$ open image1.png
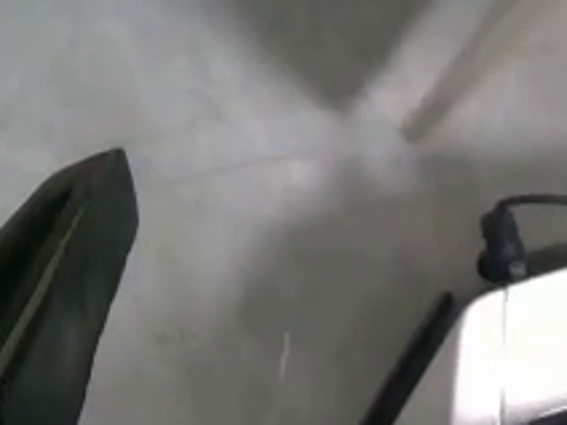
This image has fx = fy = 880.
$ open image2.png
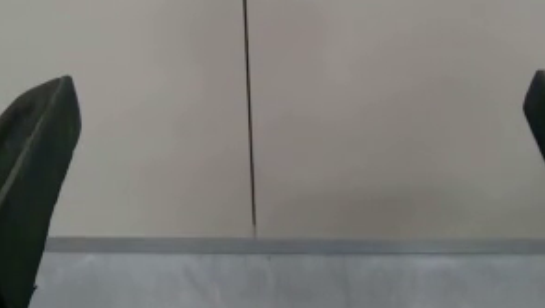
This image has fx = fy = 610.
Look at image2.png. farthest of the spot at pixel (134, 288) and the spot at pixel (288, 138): The spot at pixel (134, 288).
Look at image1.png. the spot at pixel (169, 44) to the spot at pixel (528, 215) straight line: 369 millimeters.
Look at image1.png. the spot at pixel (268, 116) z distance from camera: 813 millimeters.
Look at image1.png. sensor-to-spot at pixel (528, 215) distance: 804 millimeters.
